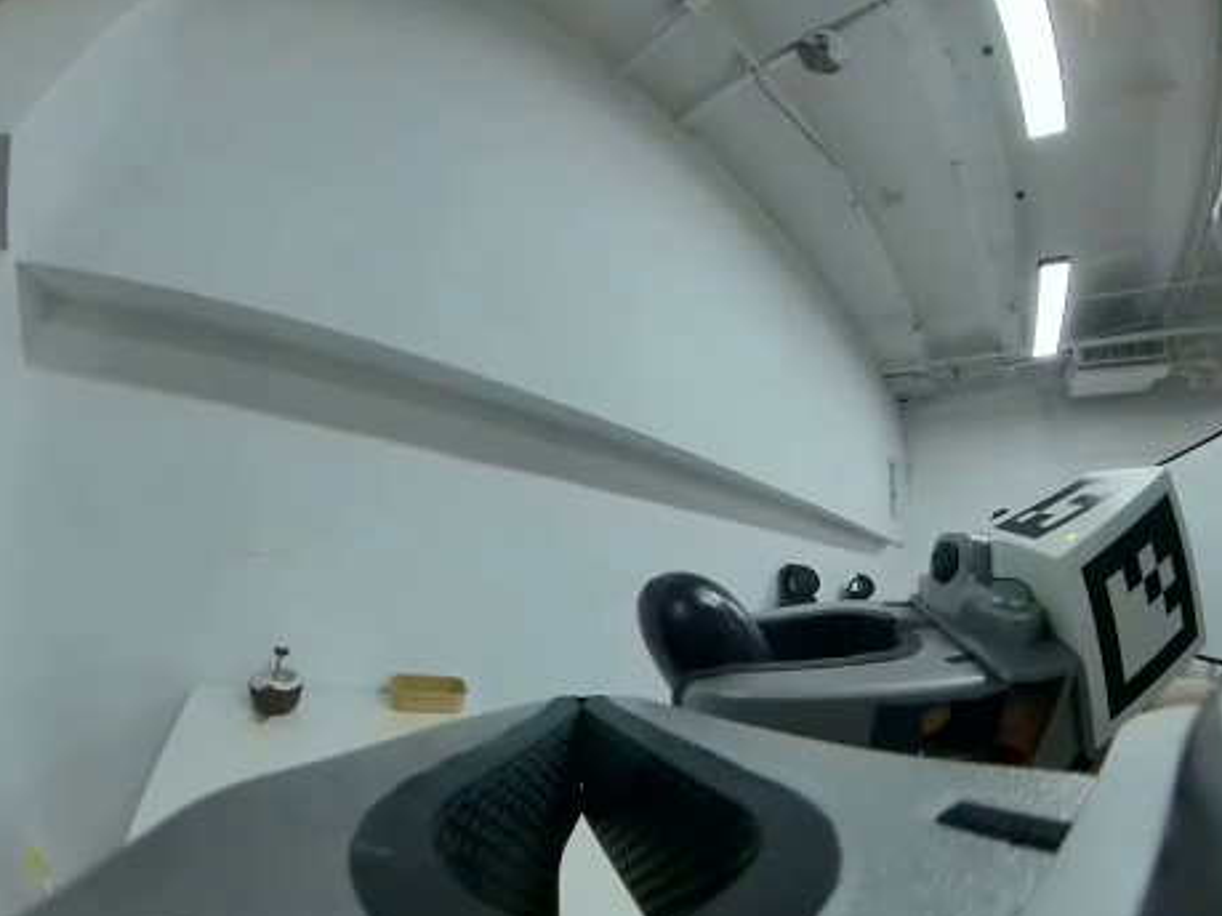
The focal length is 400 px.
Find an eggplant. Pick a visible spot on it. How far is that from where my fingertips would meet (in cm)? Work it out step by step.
Where the fingertips would meet: at (600, 684), depth ≈ 11.0 cm
Eggplant: at (701, 621), depth ≈ 13.2 cm
Forward = object depth - fingertip depth = 13.2 - 11.0 = 2.2 cm
Right of the fingertips ≈ 3.6 cm
Down from the fingertips ≈ -1.1 cm
Straight-line distance = √(forward² + right² + down²) = √(2.2² + 3.6² + (-1.1)²) = 4.4 cm
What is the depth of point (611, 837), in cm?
8.2
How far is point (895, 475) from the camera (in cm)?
325.4
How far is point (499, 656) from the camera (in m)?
1.020
